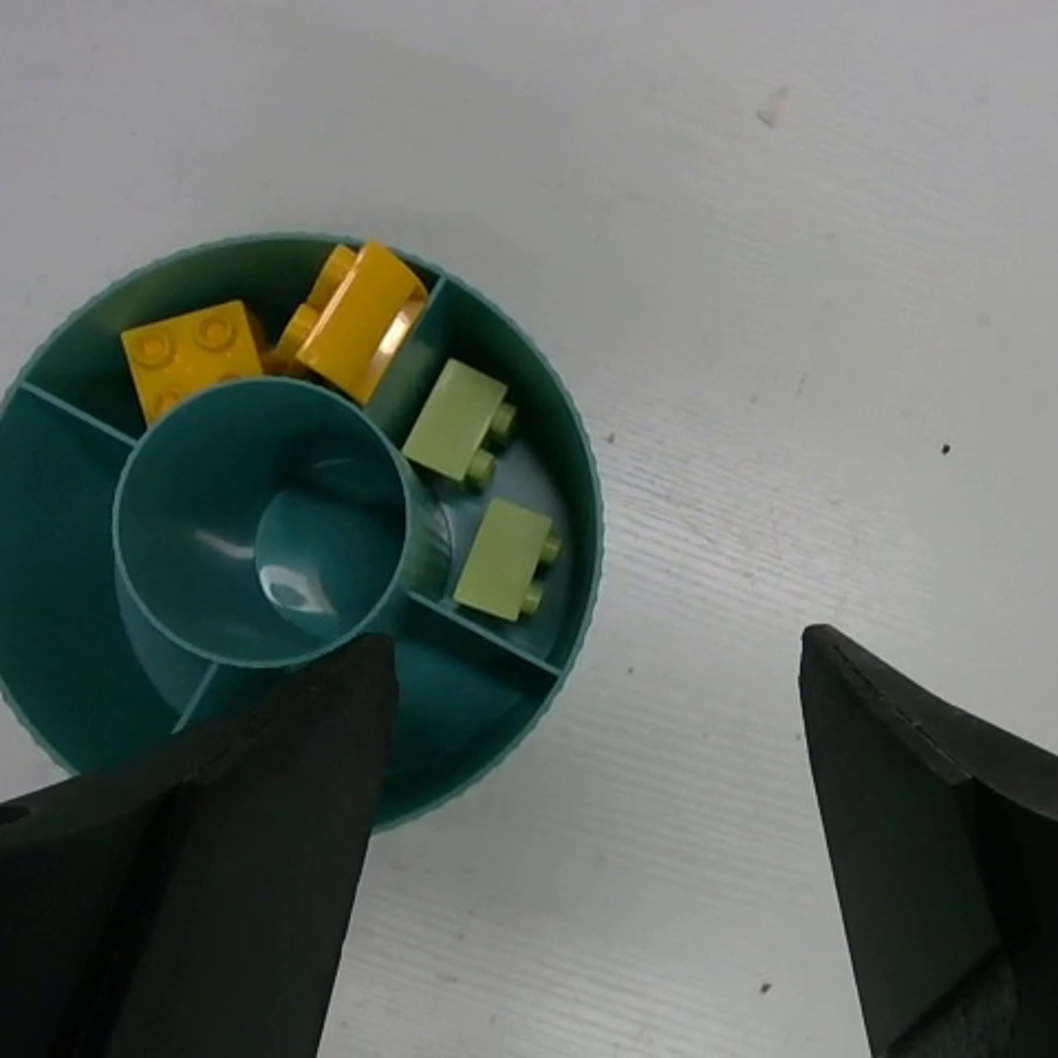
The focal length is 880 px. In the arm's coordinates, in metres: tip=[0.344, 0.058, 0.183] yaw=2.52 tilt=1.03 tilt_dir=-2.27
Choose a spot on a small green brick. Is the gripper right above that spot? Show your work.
Small green brick: pixel (514, 541)
Where the gripper would land: (574, 653)
Error right in the picture ~ -0.015 m
Error up in the picture ~ 0.033 m
Picture right, in the arm's axes = (cos(yaw), sin(yaw)) = (cos(2.52), sin(2.52)) = (-0.813, 0.582)
Picture up, in the arm's axes = (-sin(yaw), cos(yaw)) = (-0.582, -0.813)
Move = error right * picture right + error up * picture up = -0.015 * (-0.813, 0.582) + 0.033 * (-0.582, -0.813) = (-0.007, -0.036) m
Goal = tip + move = (0.344, 0.058) + (-0.007, -0.036) = (0.337, 0.022) m
Distance to move = sqrt((-0.007)**2 + (-0.036)**2) = 0.037 m
Lined up (within 0.02 m)? 0.037 >= 0.02, so no
